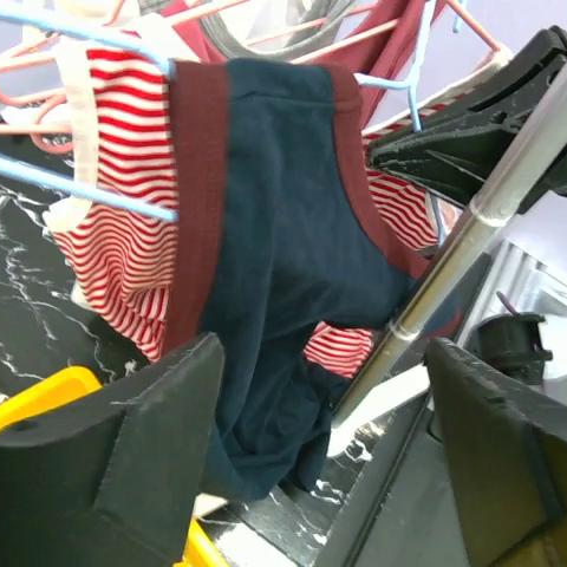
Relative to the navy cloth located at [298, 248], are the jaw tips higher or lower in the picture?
In the picture, the jaw tips appear lower than the navy cloth located at [298, 248].
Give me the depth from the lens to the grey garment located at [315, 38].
Its depth is about 36.2 cm.
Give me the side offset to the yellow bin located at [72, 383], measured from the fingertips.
Probably 25.0 cm left.
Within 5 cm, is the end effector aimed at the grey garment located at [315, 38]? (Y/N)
Y.
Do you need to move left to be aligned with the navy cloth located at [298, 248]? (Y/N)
Y.
